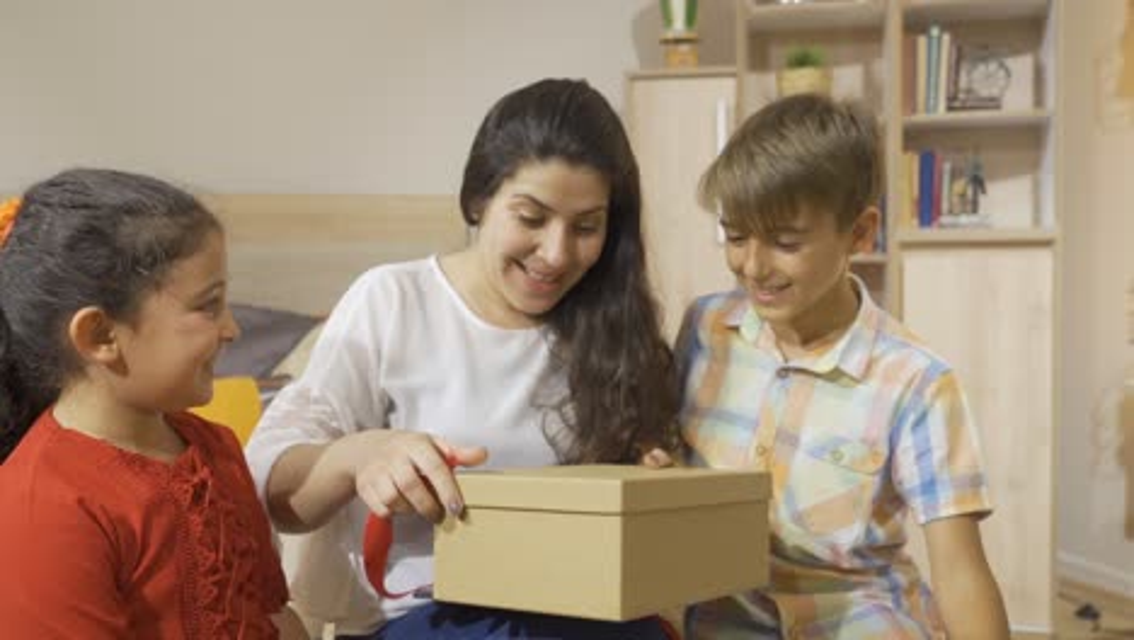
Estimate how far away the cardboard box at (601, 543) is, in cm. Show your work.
Edges: (433, 541), (769, 541)
Actual span ~ 27.5 cm
Span in pixels = 769 - 433 = 336 px
Focal length ~ 1220 px
Distance = focal length * actual span / span in pixels = 1220 * 27.5 / 336 = 99.9 cm
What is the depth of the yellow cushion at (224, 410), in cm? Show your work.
Edges: (213, 382), (261, 415)
Actual span ~ 10.8 cm
Span in pixels = sqrt((261 - 213)**2 + (415 - 382)**2) = 58 px
Distance = focal length * actual span / span in pixels = 1220 * 10.8 / 58 = 227.2 cm
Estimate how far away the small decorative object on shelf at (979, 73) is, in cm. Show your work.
Edges: (963, 46), (963, 110)
Actual span ~ 17.6 cm
Span in pixels = 110 - 46 = 64 px
Distance = focal length * actual span / span in pixels = 1220 * 17.6 / 64 = 335.5 cm
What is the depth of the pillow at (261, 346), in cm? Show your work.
Edges: (215, 374), (321, 319)
Actual span ~ 27.3 cm
Span in pixels = sqrt((321 - 215)**2 + (374 - 319)**2) = 119 px
Distance = focal length * actual span / span in pixels = 1220 * 27.3 / 119 = 279.9 cm
